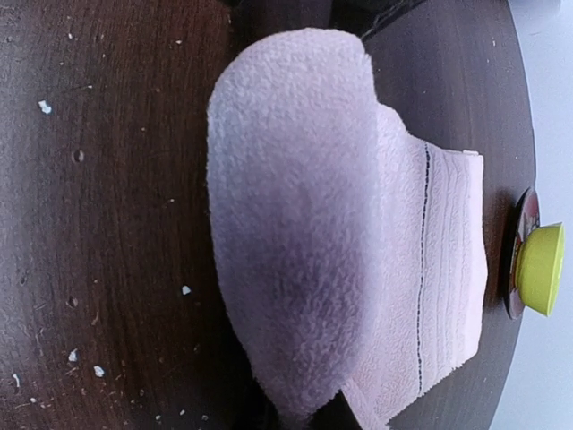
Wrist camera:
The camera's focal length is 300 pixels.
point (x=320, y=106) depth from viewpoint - 6 cm
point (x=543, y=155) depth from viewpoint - 36 cm
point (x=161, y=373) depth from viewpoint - 9 cm
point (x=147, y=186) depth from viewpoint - 8 cm
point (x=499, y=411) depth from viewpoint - 39 cm
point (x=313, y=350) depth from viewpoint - 6 cm
